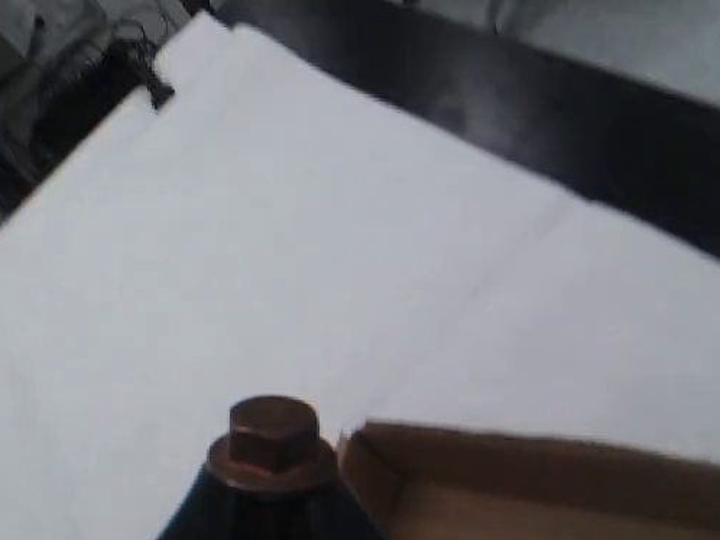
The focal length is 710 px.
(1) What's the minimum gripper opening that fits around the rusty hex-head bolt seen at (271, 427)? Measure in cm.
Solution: 1.3 cm
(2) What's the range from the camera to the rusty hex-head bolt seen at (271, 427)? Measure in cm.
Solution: 10.1 cm
